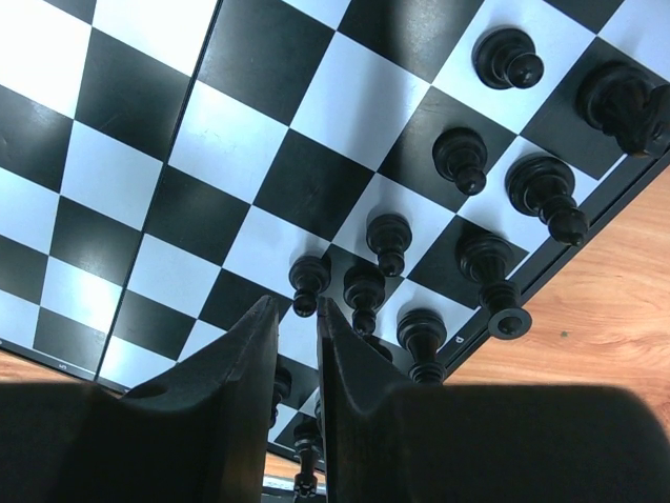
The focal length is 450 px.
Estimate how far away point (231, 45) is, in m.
0.132
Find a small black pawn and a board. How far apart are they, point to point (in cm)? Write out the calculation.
Small black pawn: pixel (310, 270), depth ~ 16.7 cm
Board: pixel (180, 142), depth ~ 15.0 cm
Difference across the image ~ 6.1 cm
Depth difference = 16.7 - 15.0 = 1.7 cm
Straight-line distance = sqrt(difference across the image**2 + depth difference**2) = sqrt(6.1**2 + 1.7**2) = 6.3 cm
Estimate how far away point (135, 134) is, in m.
0.149
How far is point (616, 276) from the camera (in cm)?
18.1
